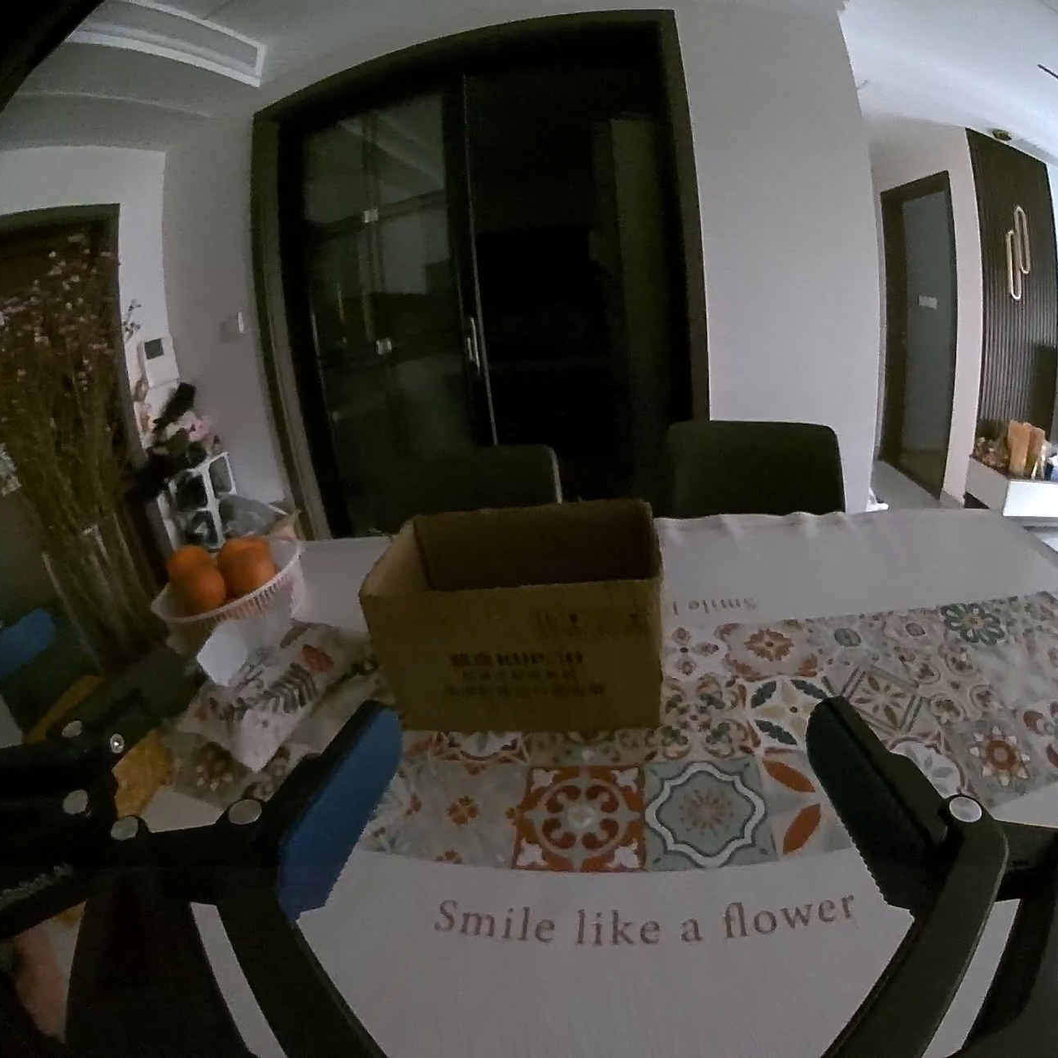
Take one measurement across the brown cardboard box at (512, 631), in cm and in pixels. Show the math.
Actual size: about 20.4 cm
Opposite edges: (505, 510), (519, 730)
Size in pixels = sqrt((519 - 505)^2 + (730 - 510)^2) = 220 px
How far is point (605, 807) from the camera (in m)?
0.341
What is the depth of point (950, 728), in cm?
35.3
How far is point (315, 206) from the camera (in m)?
1.270
